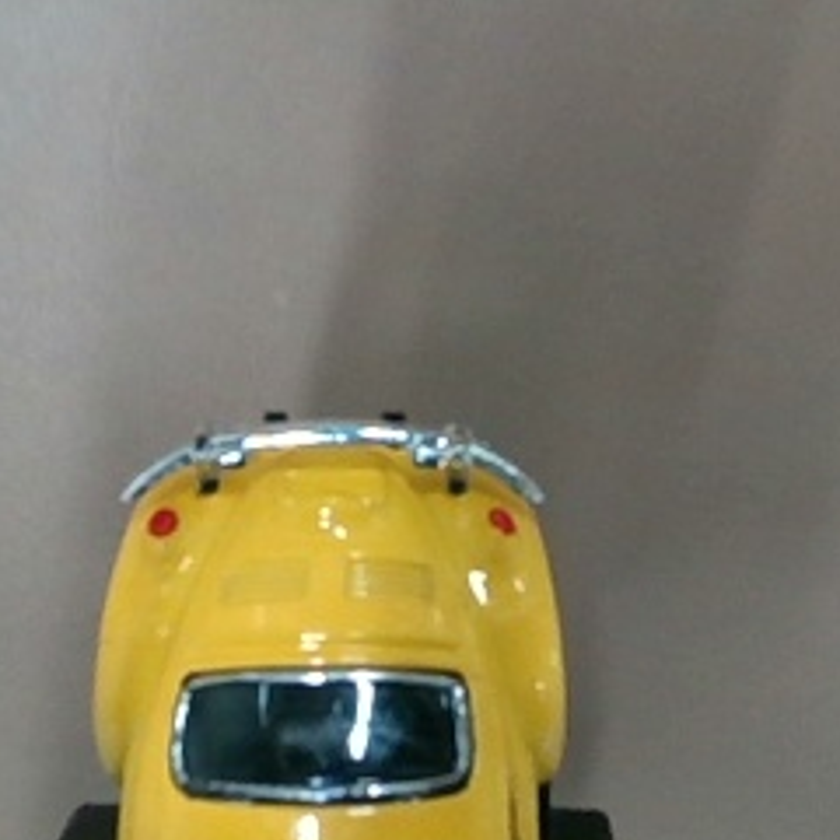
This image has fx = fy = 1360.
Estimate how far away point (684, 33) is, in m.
0.218
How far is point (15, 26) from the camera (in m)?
0.205
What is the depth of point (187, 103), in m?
0.211
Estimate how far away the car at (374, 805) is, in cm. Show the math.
Actual size ≈ 4.0 cm
Endpoints: (120, 805), (540, 805)
Apparent size = 540 − 120 = 420 px
Depth = focal length × actual size ÷ apparent size = 1360 × 4.0 ÷ 420 = 13.0 cm
